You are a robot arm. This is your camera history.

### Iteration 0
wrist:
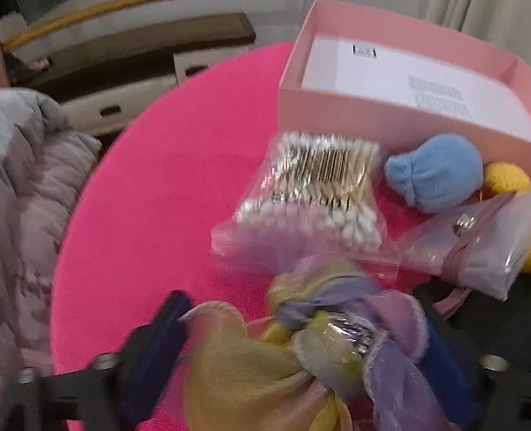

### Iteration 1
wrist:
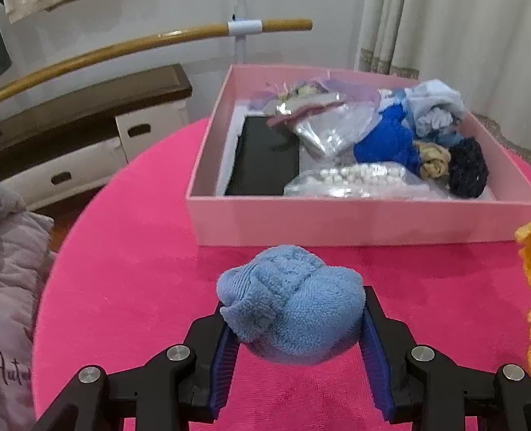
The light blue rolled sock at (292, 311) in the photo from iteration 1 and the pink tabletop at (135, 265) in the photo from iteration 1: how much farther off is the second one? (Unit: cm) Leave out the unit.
13.9

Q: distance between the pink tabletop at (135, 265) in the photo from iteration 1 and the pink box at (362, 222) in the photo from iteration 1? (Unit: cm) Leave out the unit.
17.3

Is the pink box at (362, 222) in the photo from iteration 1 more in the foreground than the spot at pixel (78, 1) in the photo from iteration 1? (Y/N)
Y.

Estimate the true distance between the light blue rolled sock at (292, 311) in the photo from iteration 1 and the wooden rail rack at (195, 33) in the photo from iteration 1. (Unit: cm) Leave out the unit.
116.2

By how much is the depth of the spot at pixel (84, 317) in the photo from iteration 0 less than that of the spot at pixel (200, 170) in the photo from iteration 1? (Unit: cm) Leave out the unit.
10.8

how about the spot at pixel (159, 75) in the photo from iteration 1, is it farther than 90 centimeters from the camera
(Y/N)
Y.

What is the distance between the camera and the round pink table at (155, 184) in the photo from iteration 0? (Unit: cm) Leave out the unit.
17.4

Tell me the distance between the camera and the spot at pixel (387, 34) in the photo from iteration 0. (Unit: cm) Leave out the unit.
33.8

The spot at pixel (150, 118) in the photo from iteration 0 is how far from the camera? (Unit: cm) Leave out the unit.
21.8

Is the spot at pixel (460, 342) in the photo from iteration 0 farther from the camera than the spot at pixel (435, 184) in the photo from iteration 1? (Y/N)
N.

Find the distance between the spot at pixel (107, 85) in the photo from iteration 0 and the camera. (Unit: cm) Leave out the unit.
111.4

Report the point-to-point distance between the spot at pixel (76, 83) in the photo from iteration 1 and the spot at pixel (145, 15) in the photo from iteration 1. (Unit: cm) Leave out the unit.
44.3

